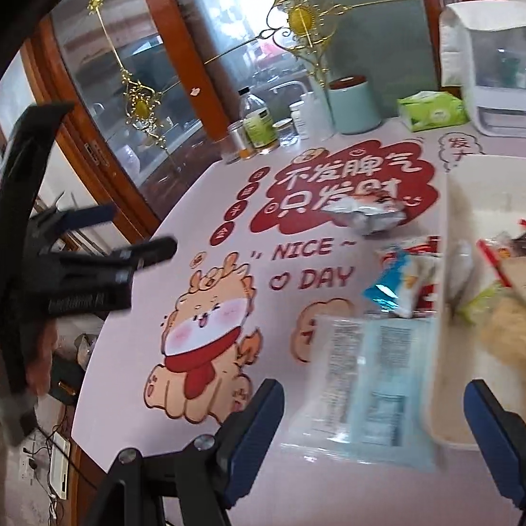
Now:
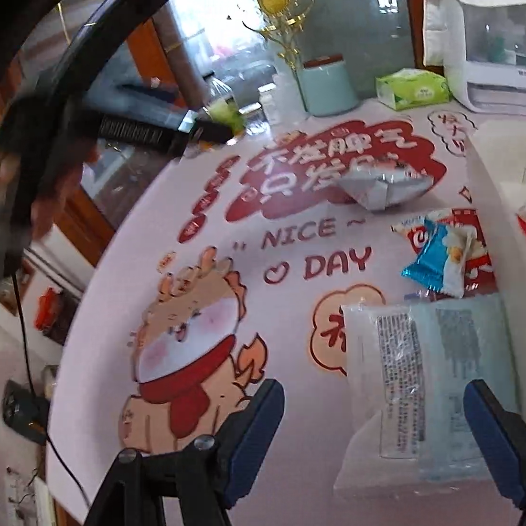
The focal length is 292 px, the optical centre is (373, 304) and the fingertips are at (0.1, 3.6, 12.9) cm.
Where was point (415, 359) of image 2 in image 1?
[354, 362]
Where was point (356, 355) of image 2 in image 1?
[315, 353]
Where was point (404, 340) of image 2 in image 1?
[350, 347]
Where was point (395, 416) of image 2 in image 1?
[328, 402]
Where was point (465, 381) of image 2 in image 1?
[389, 384]
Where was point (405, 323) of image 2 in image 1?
[355, 333]
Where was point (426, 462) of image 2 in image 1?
[342, 438]
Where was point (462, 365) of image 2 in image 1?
[389, 372]
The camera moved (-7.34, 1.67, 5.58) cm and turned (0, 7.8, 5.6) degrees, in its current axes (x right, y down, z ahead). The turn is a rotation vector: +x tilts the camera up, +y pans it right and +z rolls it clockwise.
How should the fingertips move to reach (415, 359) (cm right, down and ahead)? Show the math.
Match in image 1: (354, 362)
Lens distortion: small
Corrected for the turn = (354, 362) rotated by (0, -7.8, -5.6) degrees = (319, 367)
Parallax in x = 319 − 415 = -96 px
Pixels from centre = 319 − 373 = -54 px
Depth = (focal length × move right − pixels from centre × move ahead) ÷ parallax = (292 × (-7.34) − (-54) × 5.58) ÷ (-96) = (-2143.28 − (-301.32)) ÷ (-96) = -1841.96 ÷ (-96) = 19.2 cm
Right of the camera = (x − centre x) × depth ÷ focal length = (415 − 373) × 19.2 ÷ 292 = 2.8 cm
Down from the camera = (y − centre y) × depth ÷ focal length = (359 − 304) × 19.2 ÷ 292 = 3.6 cm
From the fingertips = (right, down, depth) − fingertips = (2.8, 3.6, 19.2) − (0.1, 3.6, 12.9) = (2.7, 0.0, 6.3) cm
Would closing now pinch that exact spot? no
